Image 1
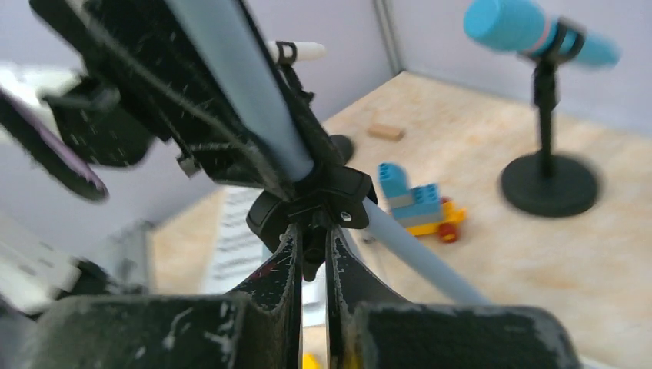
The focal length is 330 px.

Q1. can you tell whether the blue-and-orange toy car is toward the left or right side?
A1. right

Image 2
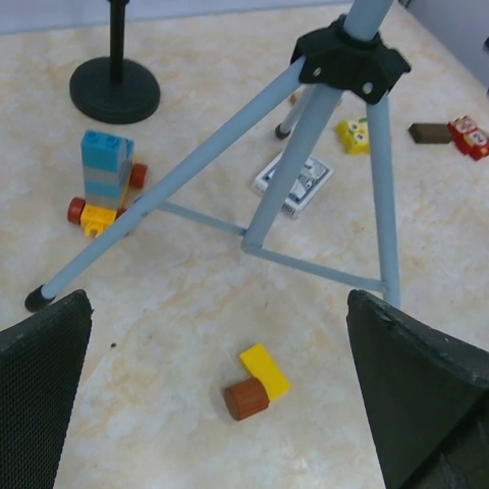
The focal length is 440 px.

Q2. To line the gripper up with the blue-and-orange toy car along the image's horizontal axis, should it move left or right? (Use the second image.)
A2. left

